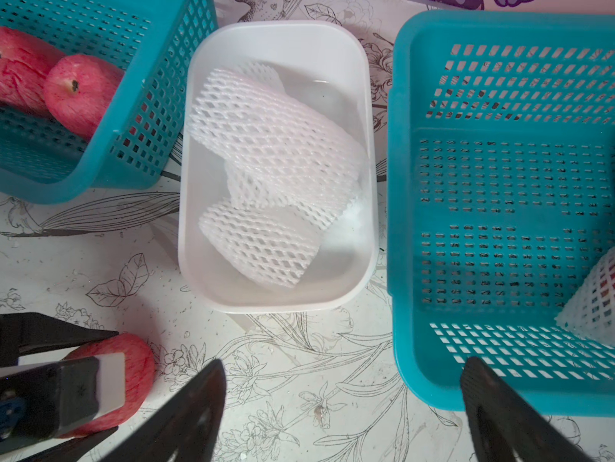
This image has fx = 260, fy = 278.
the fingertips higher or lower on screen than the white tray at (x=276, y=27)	Lower.
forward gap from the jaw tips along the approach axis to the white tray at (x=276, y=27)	22.9 centimeters.
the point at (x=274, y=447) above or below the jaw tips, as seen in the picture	Below.
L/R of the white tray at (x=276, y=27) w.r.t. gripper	Left.
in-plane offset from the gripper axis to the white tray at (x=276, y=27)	6.6 centimeters left, then 13.4 centimeters up.
